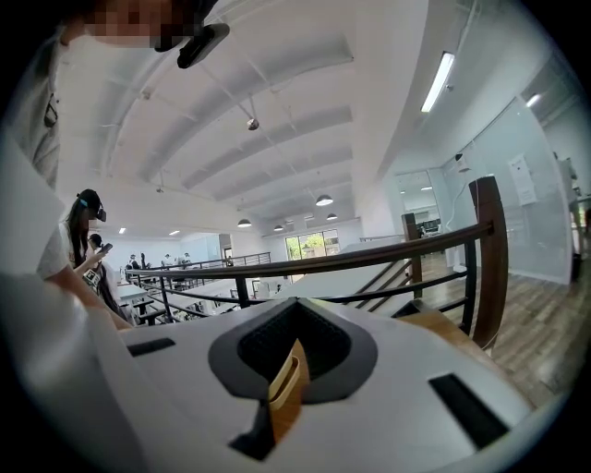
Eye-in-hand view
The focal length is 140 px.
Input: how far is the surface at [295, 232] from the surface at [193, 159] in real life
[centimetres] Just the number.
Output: 478
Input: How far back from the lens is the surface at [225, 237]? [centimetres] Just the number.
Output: 565
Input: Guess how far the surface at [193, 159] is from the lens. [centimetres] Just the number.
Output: 312
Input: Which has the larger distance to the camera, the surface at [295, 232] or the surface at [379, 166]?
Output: surface at [295, 232]
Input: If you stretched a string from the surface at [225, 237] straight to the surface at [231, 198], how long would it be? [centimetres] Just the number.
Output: 173
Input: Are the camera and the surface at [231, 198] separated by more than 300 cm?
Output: Yes
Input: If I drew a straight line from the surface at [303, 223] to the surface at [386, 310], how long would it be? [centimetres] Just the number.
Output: 494
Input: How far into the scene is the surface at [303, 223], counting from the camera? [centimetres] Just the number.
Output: 633
